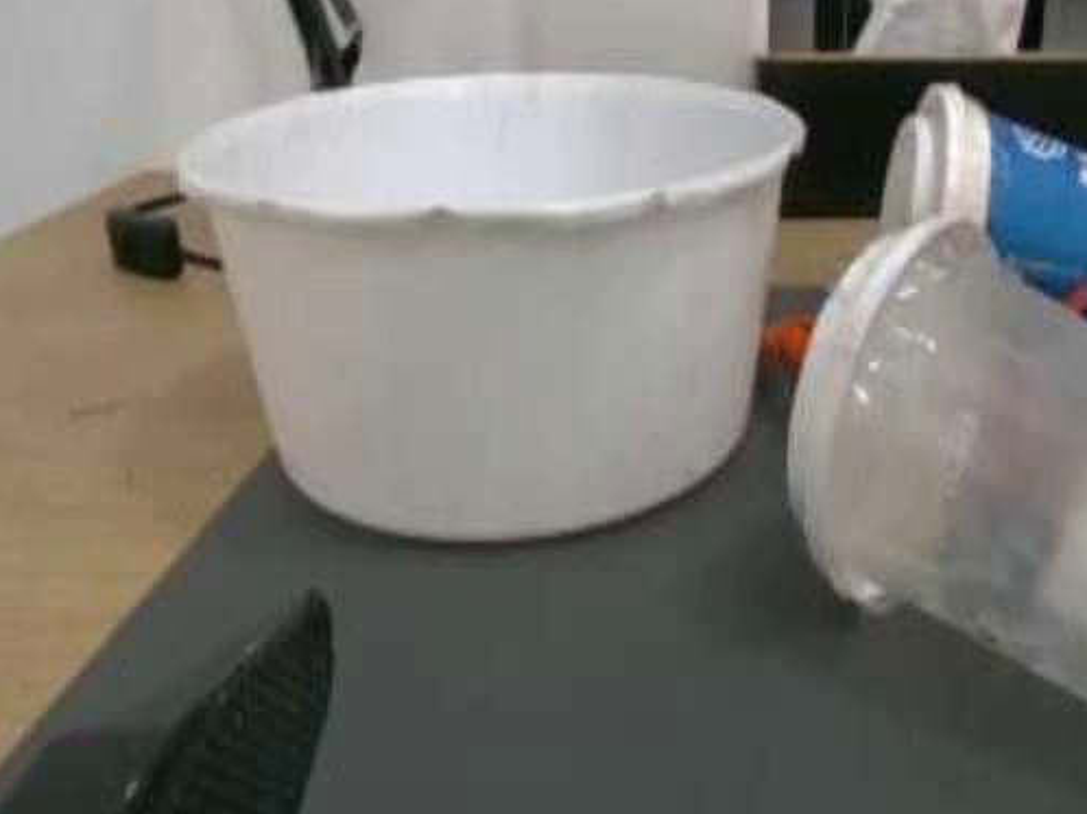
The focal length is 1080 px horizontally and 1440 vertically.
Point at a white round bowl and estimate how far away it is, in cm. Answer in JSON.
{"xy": [505, 291], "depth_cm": 31.4}
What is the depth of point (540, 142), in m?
0.506
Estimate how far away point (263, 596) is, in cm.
33.6
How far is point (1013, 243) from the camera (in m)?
0.465
